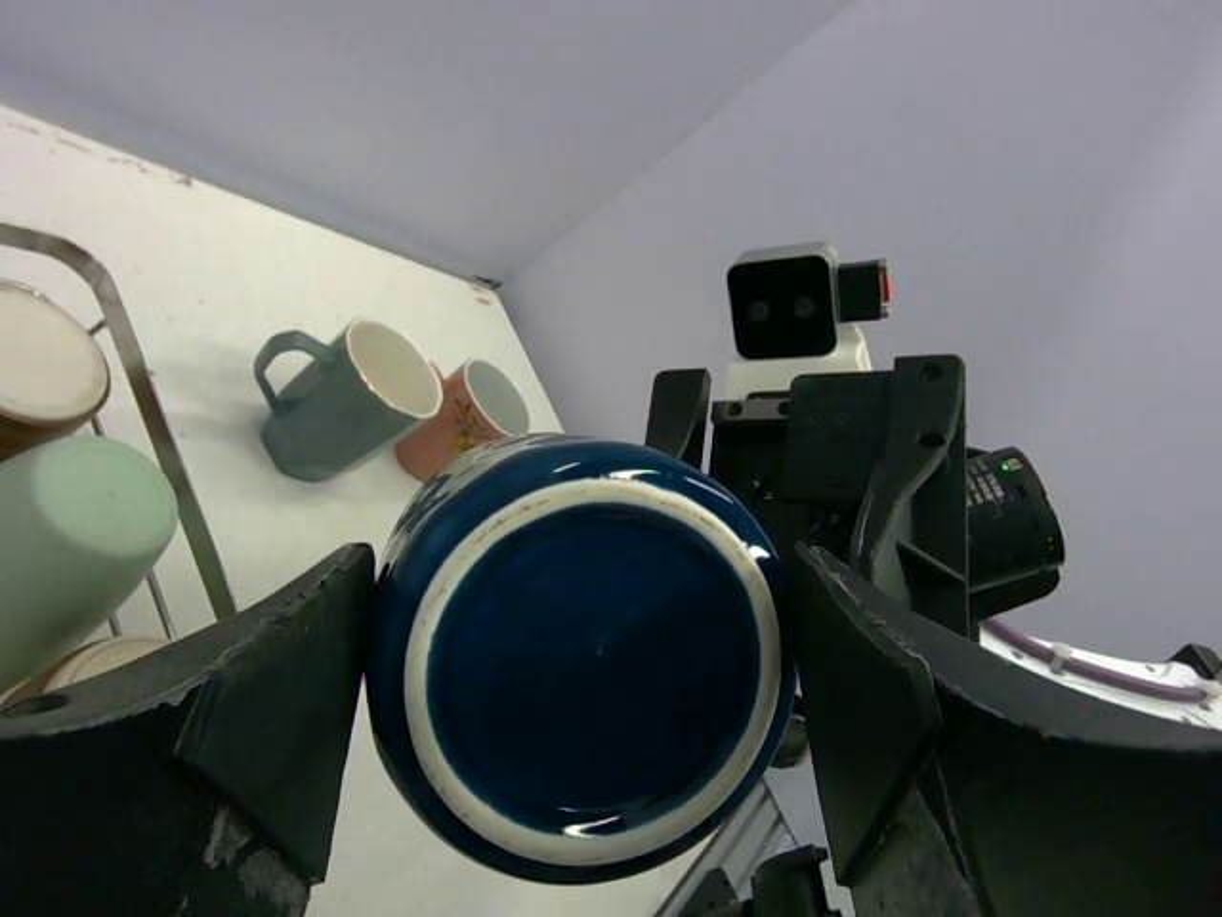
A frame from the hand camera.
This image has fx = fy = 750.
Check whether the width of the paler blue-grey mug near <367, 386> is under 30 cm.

yep

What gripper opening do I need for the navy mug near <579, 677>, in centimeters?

7.6 cm

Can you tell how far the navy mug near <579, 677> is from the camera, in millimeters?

131 mm

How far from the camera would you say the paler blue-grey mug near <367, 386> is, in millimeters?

476 mm

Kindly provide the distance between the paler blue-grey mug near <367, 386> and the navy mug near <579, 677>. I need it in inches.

15.3 in

